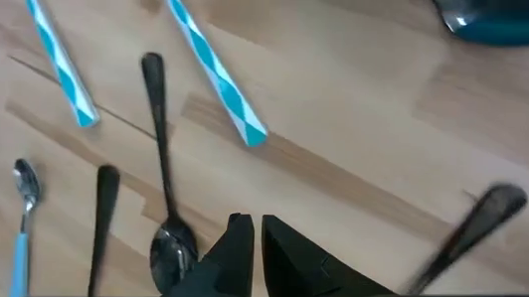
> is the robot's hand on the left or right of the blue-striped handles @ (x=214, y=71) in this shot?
right
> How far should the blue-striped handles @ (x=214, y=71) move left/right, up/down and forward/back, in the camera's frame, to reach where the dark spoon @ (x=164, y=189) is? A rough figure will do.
left by 4 cm; down by 7 cm; forward by 4 cm
